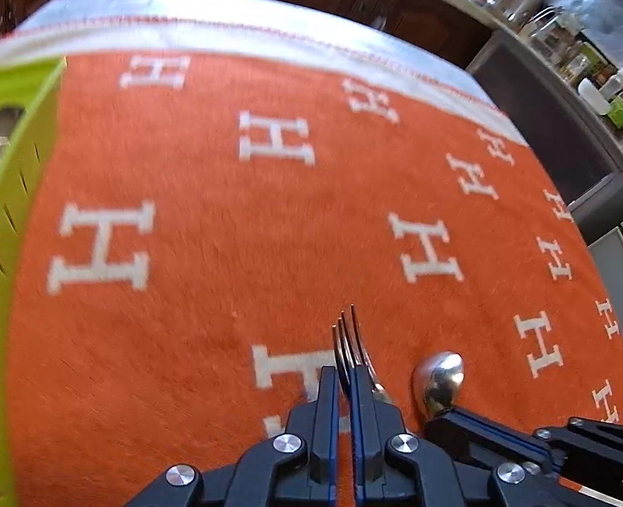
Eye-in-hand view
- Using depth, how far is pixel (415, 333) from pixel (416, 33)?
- 38.5in
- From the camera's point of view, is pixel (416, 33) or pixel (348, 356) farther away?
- pixel (416, 33)
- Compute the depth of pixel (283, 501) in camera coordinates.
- 2.5in
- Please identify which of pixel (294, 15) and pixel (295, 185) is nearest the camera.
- pixel (295, 185)
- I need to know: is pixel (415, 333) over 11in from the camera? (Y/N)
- N
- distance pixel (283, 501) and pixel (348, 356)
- 3.0in
